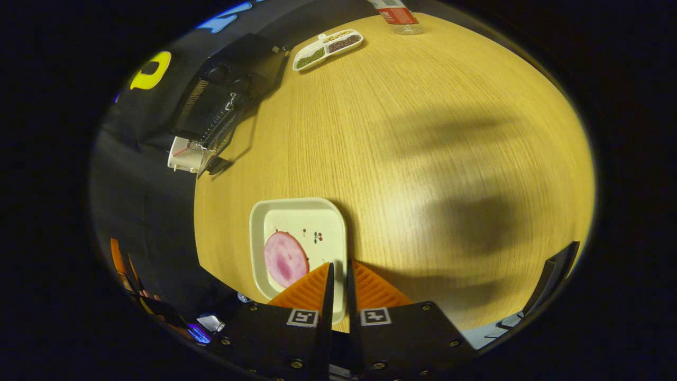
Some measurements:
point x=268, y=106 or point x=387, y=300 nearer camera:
point x=387, y=300
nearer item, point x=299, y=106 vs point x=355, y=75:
point x=355, y=75
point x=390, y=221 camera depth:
13.0 centimeters
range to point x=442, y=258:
10.3 centimeters
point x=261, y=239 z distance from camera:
19.5 centimeters
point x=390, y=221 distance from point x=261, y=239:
16.1 centimeters
